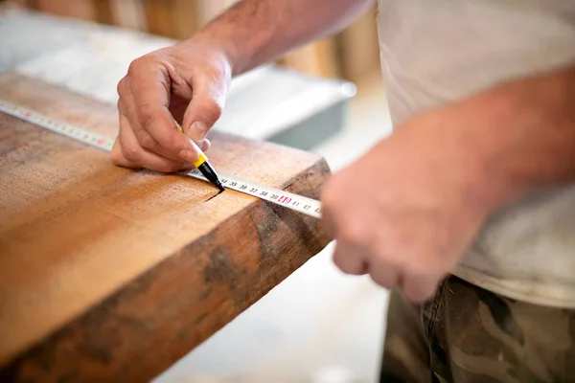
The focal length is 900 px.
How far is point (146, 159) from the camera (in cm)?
87.7
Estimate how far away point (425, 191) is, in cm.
66.9
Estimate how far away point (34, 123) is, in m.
0.988
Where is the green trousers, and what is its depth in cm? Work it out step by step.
Position in the image: (476, 338)
Opposite edges: (386, 334), (574, 342)
Size in the image = √((574 - 386)² + (342 - 334)²) = 188 px
Physical size ≈ 17.0 cm
Depth = focal length × physical size / size in the image = 900 × 17.0 / 188 = 81.4 cm
